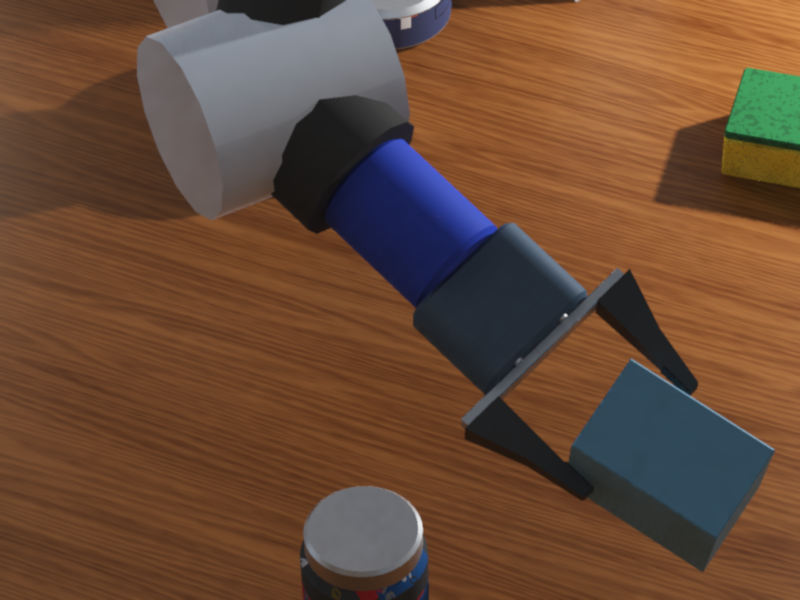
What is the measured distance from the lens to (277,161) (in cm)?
154.2

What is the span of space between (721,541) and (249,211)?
437 millimetres

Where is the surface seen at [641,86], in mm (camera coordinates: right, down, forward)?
(159, -141, 1897)

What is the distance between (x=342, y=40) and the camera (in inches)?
60.90

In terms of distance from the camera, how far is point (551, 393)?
1703 mm

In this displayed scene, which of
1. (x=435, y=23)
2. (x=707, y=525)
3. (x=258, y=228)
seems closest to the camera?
(x=707, y=525)

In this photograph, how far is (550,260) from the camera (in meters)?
1.540

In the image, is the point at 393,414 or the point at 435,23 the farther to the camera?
the point at 435,23

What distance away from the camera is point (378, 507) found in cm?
147.2

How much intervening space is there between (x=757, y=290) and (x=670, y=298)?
0.177 feet

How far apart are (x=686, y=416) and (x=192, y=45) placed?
32.8 cm

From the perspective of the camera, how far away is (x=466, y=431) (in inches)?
59.77

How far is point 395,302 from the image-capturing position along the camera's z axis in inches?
69.26

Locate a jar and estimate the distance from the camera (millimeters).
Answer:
[364,548], 1453 millimeters

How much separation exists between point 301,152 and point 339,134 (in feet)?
0.074

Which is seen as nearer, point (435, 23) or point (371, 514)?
point (371, 514)

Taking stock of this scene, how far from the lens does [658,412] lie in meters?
1.486

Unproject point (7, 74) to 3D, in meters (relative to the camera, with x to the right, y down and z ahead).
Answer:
(-0.261, -0.150, 1.918)
